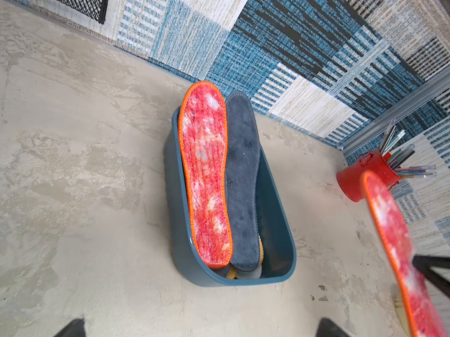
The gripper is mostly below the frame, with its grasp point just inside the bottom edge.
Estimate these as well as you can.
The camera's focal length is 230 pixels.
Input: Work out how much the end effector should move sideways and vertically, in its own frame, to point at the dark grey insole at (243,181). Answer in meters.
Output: Right: 0.061 m, then down: 0.052 m
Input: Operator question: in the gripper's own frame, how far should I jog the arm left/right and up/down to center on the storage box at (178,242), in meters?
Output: Left: 0.029 m, then down: 0.077 m
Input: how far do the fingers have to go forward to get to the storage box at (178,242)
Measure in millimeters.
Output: 154 mm
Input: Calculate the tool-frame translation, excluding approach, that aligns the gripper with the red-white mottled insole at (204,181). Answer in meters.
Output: Right: 0.002 m, then down: 0.032 m
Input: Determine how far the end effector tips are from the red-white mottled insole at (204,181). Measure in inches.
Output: 8.5 in
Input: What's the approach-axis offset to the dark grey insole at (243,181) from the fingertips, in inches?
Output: 10.2 in
